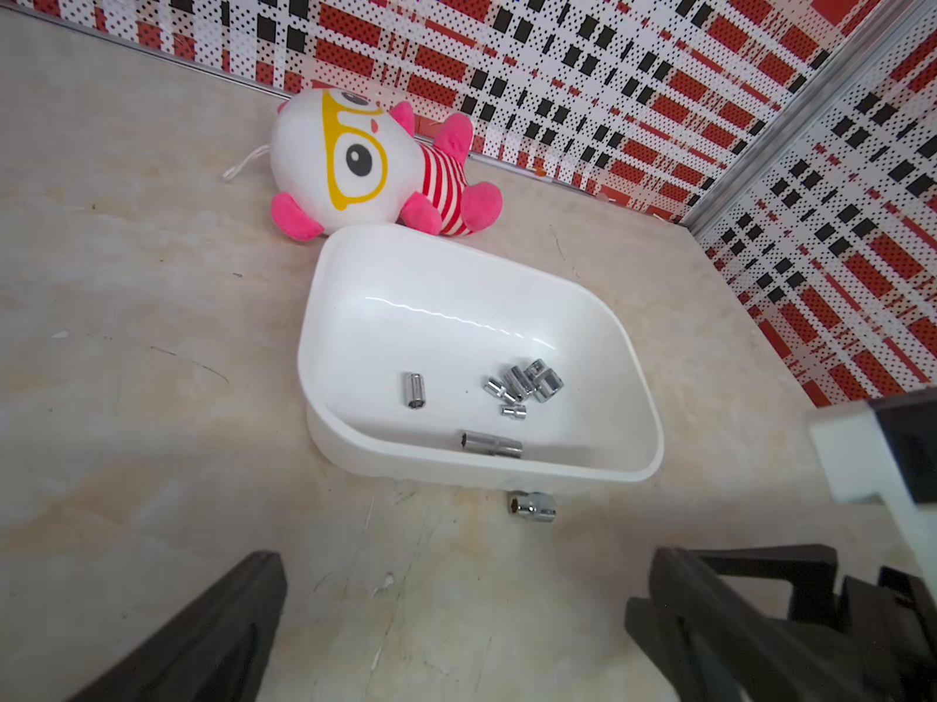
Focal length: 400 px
fingertip aim correction toward the plush doll seen at <355, 171>: left 8.3 cm, then up 6.4 cm
lateral correction for the white storage box seen at <421, 305>: left 3.6 cm
the shiny steel socket seen at <488, 442> lateral side relative to the gripper: right
